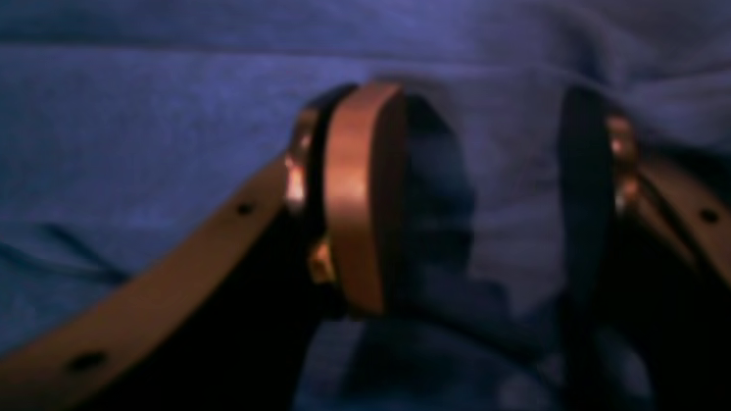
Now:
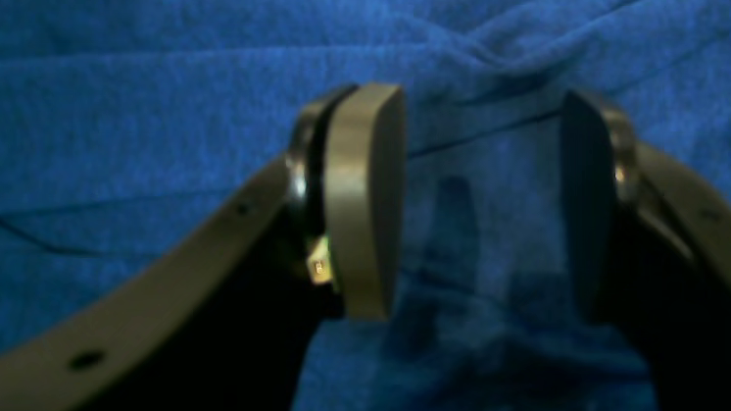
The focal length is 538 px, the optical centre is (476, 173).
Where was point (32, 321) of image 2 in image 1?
hidden
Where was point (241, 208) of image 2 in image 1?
on the gripper
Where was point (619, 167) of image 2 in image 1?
on the gripper
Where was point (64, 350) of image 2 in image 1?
on the gripper
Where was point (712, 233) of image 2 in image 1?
on the gripper
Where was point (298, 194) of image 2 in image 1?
on the gripper
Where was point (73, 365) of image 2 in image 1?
on the gripper
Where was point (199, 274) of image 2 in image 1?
on the gripper
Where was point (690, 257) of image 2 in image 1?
on the gripper
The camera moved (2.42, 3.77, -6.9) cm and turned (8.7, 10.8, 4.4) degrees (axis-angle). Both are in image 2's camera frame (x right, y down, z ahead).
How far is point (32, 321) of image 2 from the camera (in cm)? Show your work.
In image 1: hidden, so can't triangulate
Estimated depth ≈ 20.3 cm
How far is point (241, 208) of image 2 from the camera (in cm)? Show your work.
In image 1: it moves with the camera, so can't triangulate
Estimated depth ≈ 8.5 cm
